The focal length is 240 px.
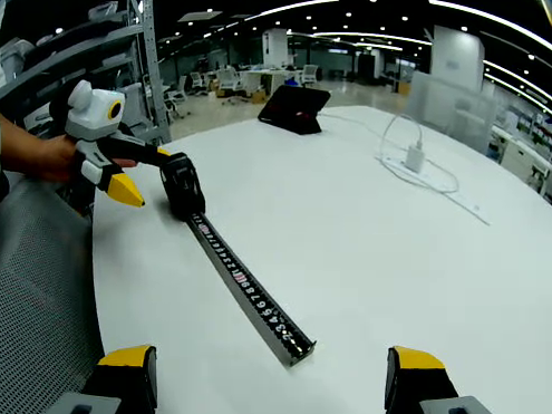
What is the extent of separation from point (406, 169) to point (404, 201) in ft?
0.463

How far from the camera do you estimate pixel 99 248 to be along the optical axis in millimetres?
272

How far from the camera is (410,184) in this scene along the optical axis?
15.92 inches

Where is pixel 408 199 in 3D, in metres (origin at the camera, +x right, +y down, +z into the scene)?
(0.229, -0.018, 0.363)

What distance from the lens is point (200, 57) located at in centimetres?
487.4

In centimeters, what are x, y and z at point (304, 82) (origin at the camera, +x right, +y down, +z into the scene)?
(57.5, -249.3, 419.9)

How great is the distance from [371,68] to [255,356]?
6.664 meters

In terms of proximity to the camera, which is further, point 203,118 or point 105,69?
point 203,118

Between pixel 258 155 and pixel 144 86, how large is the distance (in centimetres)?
95.6

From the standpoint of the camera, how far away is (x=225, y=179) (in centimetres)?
40.3

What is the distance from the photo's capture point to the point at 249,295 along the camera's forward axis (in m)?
0.211

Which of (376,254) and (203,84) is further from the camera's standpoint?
(203,84)

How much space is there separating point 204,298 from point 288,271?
0.093 m

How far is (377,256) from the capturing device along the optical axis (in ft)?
0.866

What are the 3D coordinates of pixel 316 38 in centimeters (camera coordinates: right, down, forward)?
(105.1, -445.0, 497.4)

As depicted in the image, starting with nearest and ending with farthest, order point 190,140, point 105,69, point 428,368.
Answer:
point 428,368 < point 190,140 < point 105,69

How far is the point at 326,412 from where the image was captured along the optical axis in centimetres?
13.0

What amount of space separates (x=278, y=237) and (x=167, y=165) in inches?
7.04

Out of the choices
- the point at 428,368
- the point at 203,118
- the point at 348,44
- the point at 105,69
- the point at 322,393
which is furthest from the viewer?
the point at 348,44

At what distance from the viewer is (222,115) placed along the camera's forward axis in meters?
3.227

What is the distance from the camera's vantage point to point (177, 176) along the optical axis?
0.967 ft

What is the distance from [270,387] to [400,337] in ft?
0.433
